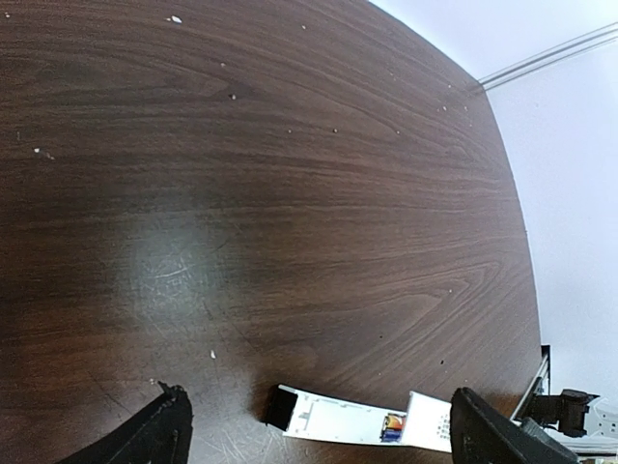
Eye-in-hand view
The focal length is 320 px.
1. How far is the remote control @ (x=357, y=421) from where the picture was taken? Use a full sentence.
The z-distance from the camera to the remote control @ (x=357, y=421) is 20.0cm.
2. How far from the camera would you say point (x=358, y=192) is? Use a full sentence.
The estimated depth of point (x=358, y=192) from the camera is 27.9cm.
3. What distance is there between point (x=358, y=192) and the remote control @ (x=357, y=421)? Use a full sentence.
distance from point (x=358, y=192) to the remote control @ (x=357, y=421) is roughly 18.5cm
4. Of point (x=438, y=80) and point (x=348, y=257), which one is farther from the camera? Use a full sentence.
Measured from the camera, the farther of point (x=348, y=257) and point (x=438, y=80) is point (x=438, y=80).
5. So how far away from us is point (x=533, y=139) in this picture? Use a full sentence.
The distance between the lens and point (x=533, y=139) is 65.3cm.
